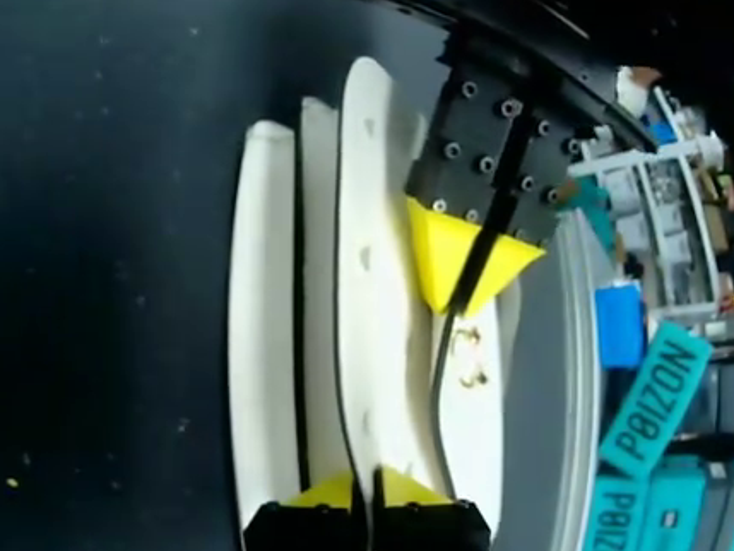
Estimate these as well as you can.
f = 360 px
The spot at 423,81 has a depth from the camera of 10.8 in.
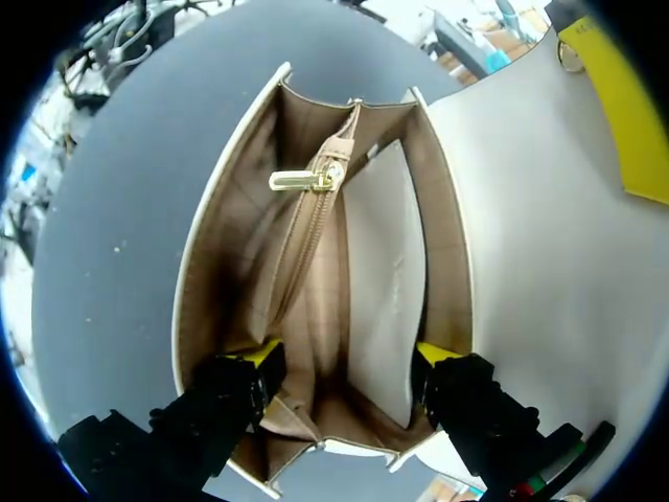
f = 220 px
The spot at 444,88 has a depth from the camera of 13.3 in.
